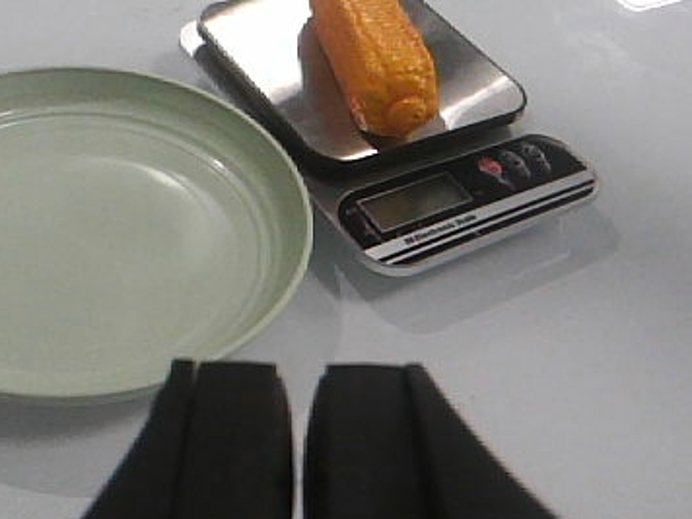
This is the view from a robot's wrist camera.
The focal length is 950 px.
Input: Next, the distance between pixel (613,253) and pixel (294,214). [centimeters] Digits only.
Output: 16.8
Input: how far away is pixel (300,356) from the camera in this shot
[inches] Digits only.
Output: 15.8
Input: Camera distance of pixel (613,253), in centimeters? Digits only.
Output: 48.3
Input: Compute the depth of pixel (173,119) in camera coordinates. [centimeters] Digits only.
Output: 46.8
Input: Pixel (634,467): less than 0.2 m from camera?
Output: no
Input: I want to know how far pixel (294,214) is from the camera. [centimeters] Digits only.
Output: 42.2
